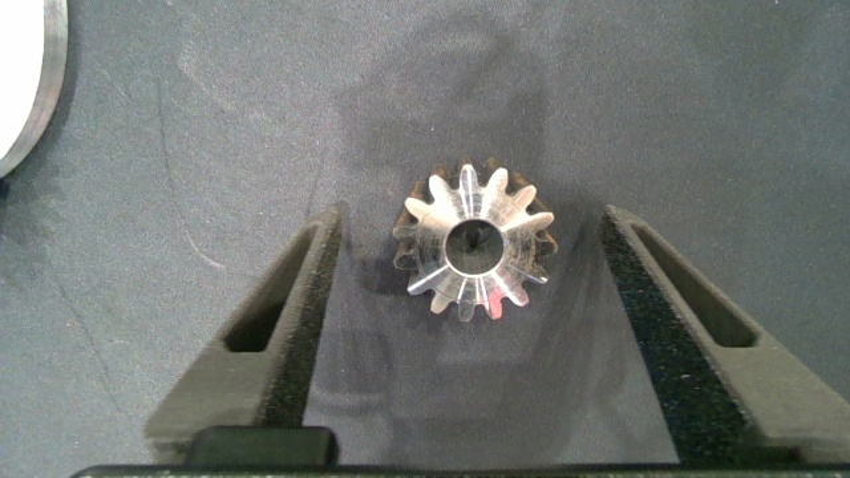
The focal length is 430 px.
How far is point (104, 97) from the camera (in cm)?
12.7
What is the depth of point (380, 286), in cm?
14.2
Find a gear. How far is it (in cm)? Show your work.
Location: (470, 234)
Edges: (400, 246), (548, 233)
Size in pixels = √((548 − 400)² + (246 − 233)²) = 149 px
Physical size ≈ 4.0 cm
Depth = focal length × physical size / size in pixels = 430 × 4.0 / 149 = 11.5 cm
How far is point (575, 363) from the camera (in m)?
0.148
